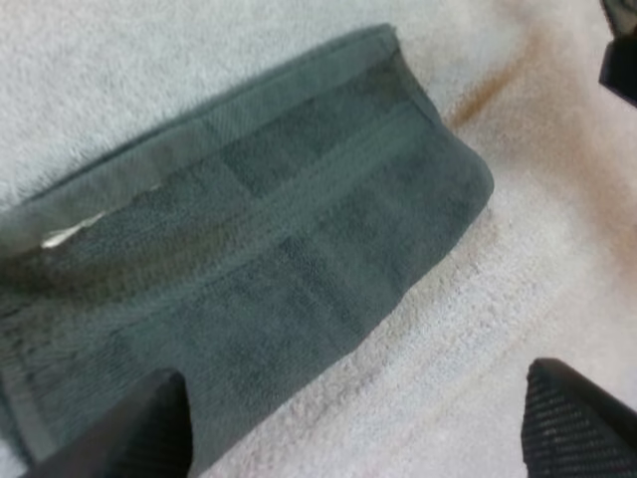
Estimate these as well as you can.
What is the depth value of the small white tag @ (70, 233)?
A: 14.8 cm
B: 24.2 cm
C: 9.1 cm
B
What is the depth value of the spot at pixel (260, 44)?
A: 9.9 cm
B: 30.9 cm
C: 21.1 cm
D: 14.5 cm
B
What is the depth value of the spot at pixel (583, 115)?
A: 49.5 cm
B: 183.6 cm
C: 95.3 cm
A
